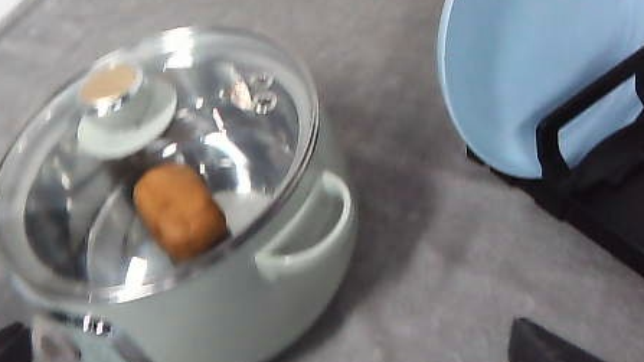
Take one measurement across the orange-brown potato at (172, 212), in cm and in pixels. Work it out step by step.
True size ~ 5.1 cm
Edges: (147, 229), (207, 191)
Size in pixels = sqrt((207 - 147)**2 + (229 - 191)**2) = 71 px
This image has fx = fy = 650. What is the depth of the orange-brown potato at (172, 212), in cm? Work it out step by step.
Depth = focal length * true size / size in pixels = 650 * 5.1 / 71 = 46.7 cm
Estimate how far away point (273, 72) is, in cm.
46.7
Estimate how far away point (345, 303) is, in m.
0.48
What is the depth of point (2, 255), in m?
0.43
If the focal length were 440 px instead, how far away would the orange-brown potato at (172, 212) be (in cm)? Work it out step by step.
Depth = focal length * true size / size in pixels = 440 * 5.1 / 71 = 31.6 cm
